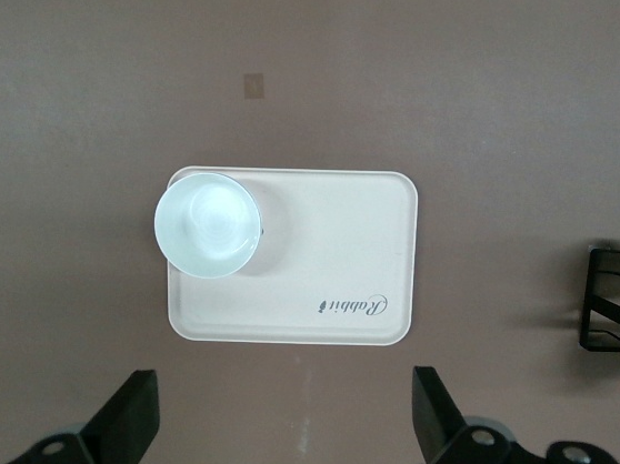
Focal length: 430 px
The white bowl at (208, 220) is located 0.376m from the end effector's fingertips.
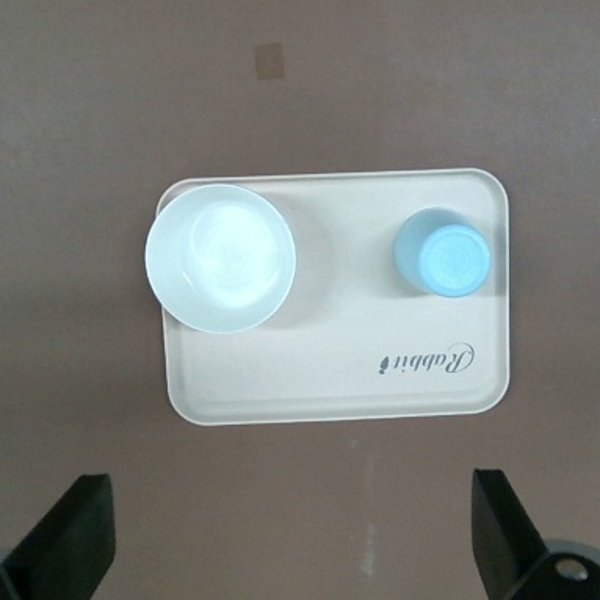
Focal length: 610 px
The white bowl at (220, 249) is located 0.370m from the end effector's fingertips.
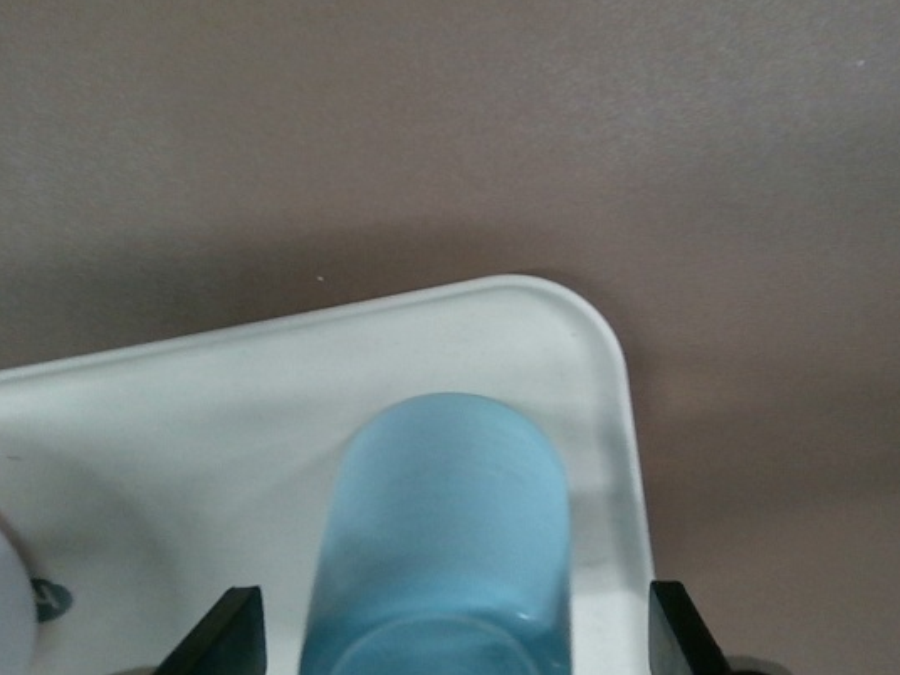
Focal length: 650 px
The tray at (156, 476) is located 0.106m from the end effector's fingertips.
